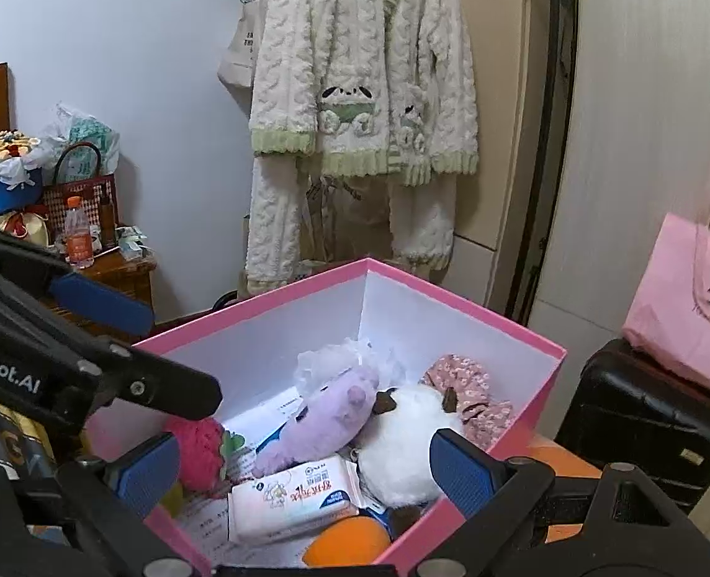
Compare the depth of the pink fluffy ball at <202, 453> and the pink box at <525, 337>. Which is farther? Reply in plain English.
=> The pink box, by depth.
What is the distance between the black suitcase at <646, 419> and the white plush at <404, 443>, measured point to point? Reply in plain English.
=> Approximately 26.7 in.
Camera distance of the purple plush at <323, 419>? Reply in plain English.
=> The camera is 11.0 in from the purple plush at <323, 419>.
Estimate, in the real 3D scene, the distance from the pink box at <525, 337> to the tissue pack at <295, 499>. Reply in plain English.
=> They're about 8.3 in apart.
